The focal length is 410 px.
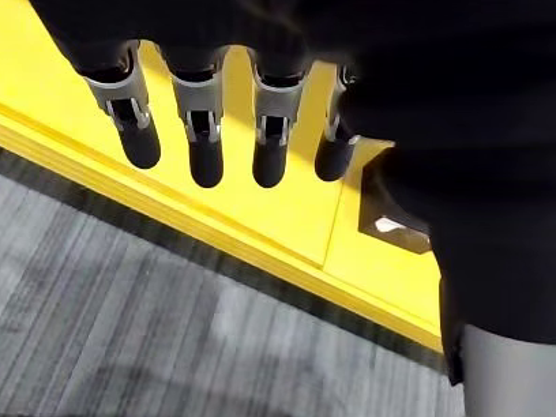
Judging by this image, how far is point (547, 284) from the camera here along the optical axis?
0.080 metres

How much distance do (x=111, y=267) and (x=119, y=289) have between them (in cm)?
3.3

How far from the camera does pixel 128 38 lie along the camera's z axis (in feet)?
0.311

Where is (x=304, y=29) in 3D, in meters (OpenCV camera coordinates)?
(0.004, -0.030, 0.072)

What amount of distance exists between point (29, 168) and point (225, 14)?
60.1 cm

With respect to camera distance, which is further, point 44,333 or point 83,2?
point 44,333

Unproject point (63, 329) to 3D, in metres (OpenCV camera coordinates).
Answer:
(-0.278, 0.157, 0.529)

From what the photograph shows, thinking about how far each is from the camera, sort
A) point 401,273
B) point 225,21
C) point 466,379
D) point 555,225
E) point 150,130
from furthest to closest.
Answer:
point 401,273
point 150,130
point 466,379
point 225,21
point 555,225

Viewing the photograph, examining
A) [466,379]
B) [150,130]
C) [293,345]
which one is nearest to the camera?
[466,379]

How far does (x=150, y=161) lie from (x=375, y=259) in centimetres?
37.2

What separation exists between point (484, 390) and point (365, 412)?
60.9 cm

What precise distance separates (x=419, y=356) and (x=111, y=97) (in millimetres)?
752

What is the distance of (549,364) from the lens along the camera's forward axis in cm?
10.1

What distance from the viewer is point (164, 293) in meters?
0.596

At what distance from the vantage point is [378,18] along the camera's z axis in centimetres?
6.2

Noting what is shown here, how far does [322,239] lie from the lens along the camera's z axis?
479 millimetres

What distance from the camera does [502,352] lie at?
0.103 metres

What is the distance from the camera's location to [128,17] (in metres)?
0.086

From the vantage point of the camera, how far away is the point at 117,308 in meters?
0.564

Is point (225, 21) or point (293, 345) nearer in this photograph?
point (225, 21)

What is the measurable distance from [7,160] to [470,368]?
635mm

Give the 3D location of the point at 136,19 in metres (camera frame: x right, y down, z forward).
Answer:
(-0.029, -0.038, 0.087)
